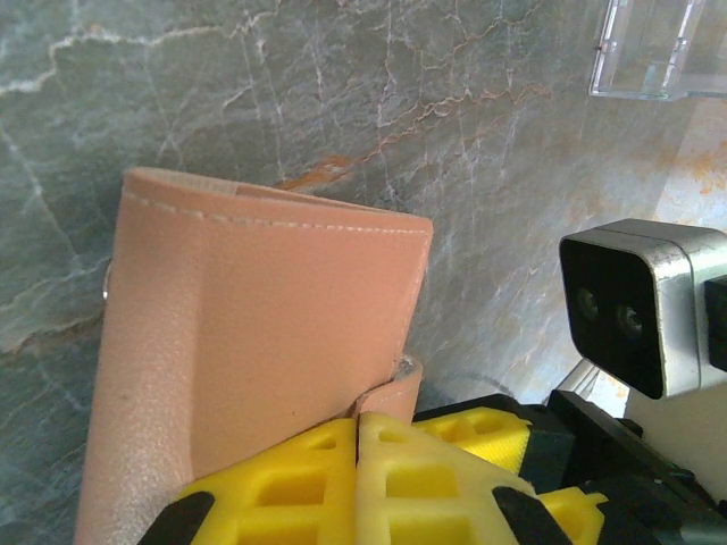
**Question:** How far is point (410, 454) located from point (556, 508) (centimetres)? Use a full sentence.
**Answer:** The distance of point (410, 454) from point (556, 508) is about 5.7 centimetres.

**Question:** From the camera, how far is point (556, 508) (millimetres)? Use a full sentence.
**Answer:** The z-distance from the camera to point (556, 508) is 105 millimetres.

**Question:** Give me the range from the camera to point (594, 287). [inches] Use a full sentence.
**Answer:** From the lens, point (594, 287) is about 5.1 inches away.

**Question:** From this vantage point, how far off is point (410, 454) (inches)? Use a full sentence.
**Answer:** Point (410, 454) appears at a camera distance of 2.9 inches.

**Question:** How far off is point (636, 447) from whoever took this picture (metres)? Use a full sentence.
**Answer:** The range from the camera to point (636, 447) is 0.130 metres.

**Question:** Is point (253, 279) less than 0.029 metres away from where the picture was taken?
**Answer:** No

